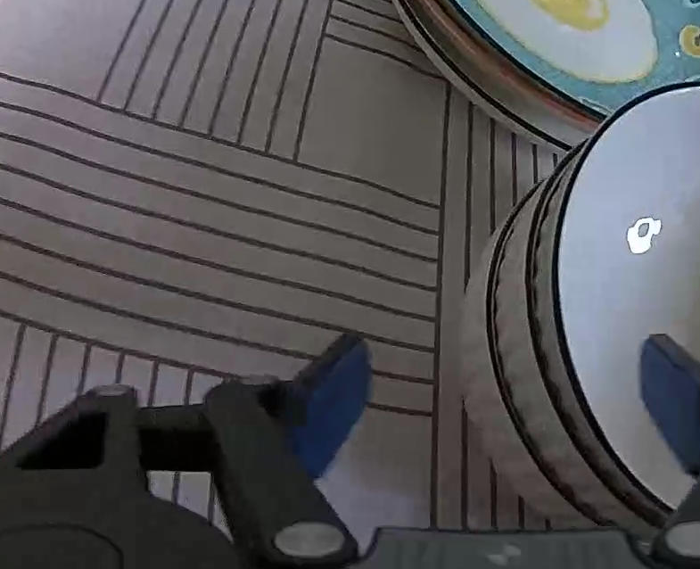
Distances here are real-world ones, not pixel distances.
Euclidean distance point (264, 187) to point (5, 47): 0.107 metres
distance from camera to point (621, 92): 0.260 metres
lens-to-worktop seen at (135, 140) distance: 0.206 metres
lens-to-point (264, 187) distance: 0.216 metres
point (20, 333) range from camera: 0.173 metres
